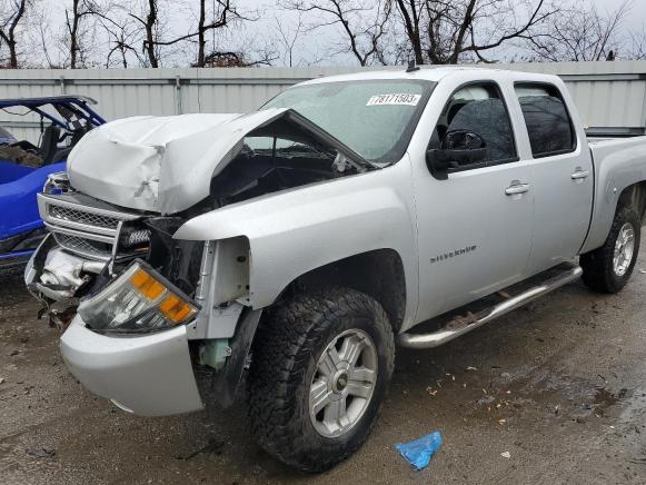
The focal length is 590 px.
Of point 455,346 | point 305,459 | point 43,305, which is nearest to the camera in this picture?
point 305,459

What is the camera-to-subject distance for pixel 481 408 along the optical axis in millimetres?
3481

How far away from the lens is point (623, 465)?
2902 mm

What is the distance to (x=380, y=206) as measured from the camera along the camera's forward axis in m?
2.88

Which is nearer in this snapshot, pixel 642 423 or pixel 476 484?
pixel 476 484

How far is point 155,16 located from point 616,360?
21092 millimetres

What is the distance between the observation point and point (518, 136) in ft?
12.9

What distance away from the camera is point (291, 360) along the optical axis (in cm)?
254

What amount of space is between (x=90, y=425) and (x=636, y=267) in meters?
5.74

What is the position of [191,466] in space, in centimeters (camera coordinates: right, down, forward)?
(-65, 110, 293)

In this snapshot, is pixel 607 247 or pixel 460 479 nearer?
pixel 460 479

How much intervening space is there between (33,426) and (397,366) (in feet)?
7.34

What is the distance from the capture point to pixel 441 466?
9.55 feet

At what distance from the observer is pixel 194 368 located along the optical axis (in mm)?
2479

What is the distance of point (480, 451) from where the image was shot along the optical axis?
10.00ft

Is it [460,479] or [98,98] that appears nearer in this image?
[460,479]

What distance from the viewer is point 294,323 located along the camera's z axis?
2599mm

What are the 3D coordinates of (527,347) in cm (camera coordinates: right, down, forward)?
(152, 78, 440)

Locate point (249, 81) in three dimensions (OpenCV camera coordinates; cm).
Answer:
(-142, -312, 1152)

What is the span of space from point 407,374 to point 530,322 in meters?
1.57

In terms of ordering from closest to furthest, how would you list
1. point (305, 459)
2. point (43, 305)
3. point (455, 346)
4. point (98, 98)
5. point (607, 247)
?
point (305, 459), point (43, 305), point (455, 346), point (607, 247), point (98, 98)

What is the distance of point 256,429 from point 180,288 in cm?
71

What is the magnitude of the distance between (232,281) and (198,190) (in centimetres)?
43
